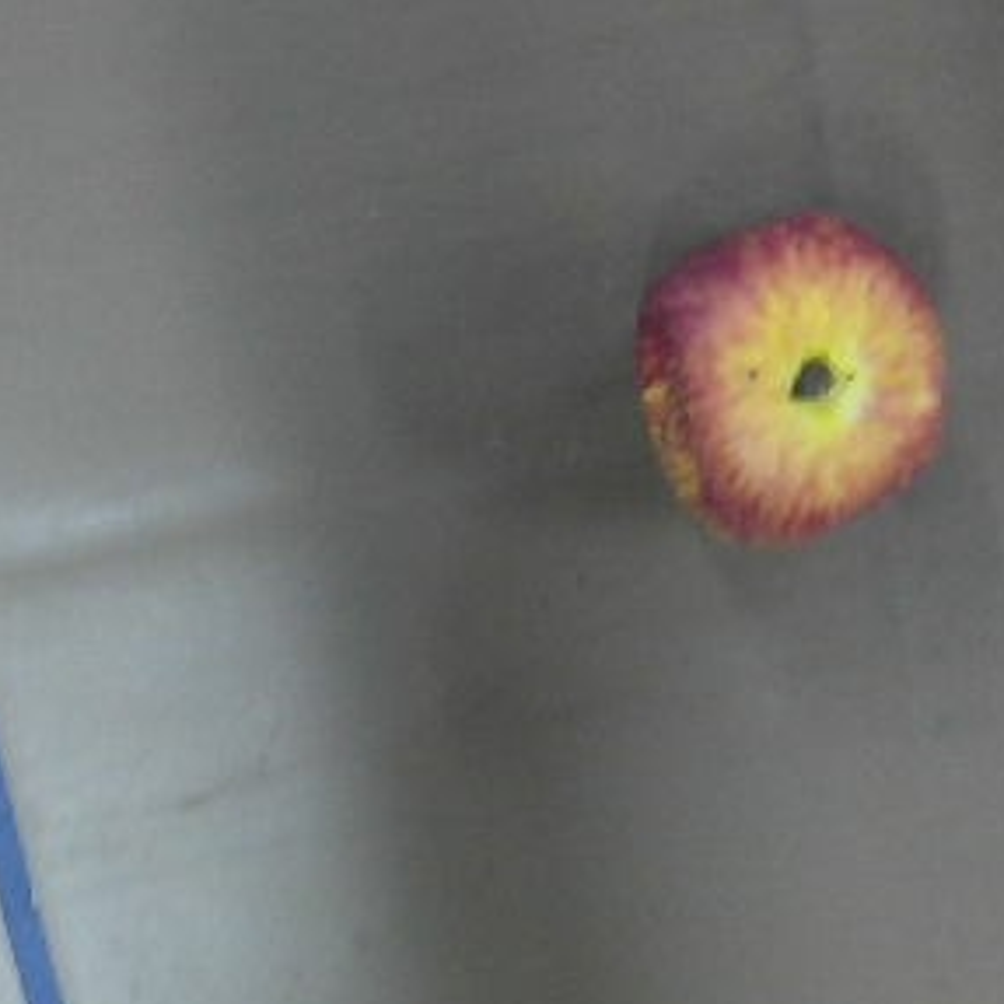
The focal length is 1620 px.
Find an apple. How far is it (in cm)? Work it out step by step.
Location: (792, 337)
Edges: (655, 445), (931, 307)
Span in pixels = √((931 − 655)² + (445 − 307)²) = 309 px
Actual span ≈ 6.2 cm
Depth = focal length × actual span / span in pixels = 1620 × 6.2 / 309 = 32.5 cm
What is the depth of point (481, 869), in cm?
41.8
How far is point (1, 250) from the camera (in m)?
0.392
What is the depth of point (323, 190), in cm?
38.7
